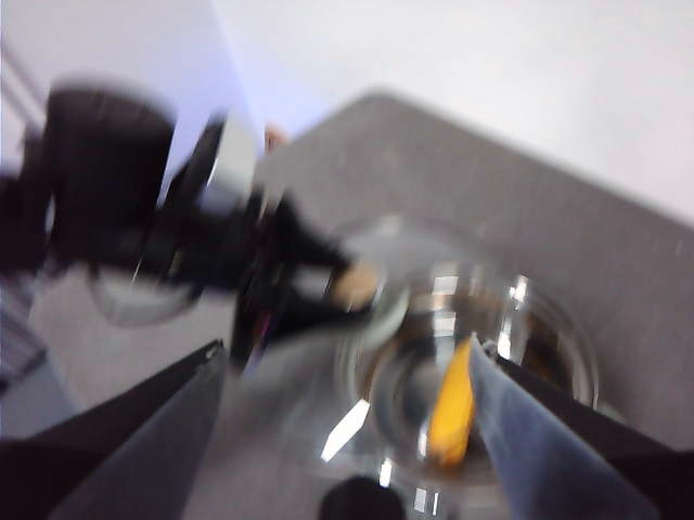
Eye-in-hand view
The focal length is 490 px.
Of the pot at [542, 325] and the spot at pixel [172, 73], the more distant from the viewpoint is the spot at pixel [172, 73].
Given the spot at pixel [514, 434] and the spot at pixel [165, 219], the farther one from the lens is the spot at pixel [165, 219].
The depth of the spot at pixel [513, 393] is 10.5 cm.
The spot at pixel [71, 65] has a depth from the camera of 115.3 cm.
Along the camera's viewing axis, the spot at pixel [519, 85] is 76.0 cm out.
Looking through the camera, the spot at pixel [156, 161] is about 29.4 cm away.
